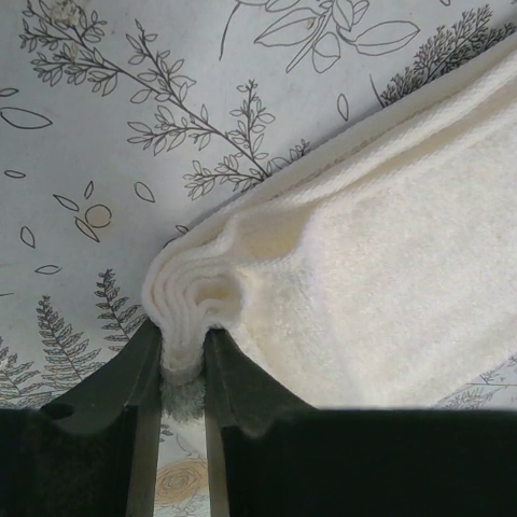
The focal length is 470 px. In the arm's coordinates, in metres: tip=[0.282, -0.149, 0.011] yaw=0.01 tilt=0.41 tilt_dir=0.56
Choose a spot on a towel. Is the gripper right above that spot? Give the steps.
Towel: pixel (406, 255)
Spot straight below the gripper: (174, 304)
Error right in the image ≈ 0.081 m
Error up in the image ≈ 0.010 m
Image right, in the arm's axes = (cos(yaw), sin(yaw)) = (cos(0.01), sin(0.01)) = (1.000, 0.010)
Image up, in the arm's axes = (-sin(yaw), cos(yaw)) = (-0.010, 1.000)
Move = error right · image right + error up · image up = 0.081 · (1.000, 0.010) + 0.010 · (-0.010, 1.000) = (0.081, 0.011) m
Goal = tip + move = (0.282, -0.149) + (0.081, 0.011) = (0.363, -0.138) m
Distance to move = √(0.081² + 0.011²) = 0.082 m
Lined up (within 0.02 m)? 0.082 ≥ 0.02, so no
